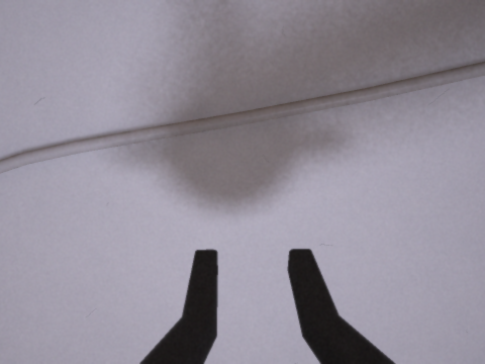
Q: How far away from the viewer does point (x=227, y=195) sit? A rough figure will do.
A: 21 centimetres
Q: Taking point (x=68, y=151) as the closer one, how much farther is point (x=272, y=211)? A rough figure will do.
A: 3 centimetres
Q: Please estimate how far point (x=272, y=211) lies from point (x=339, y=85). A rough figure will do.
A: 8 centimetres
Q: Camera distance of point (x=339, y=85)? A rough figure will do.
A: 19 centimetres
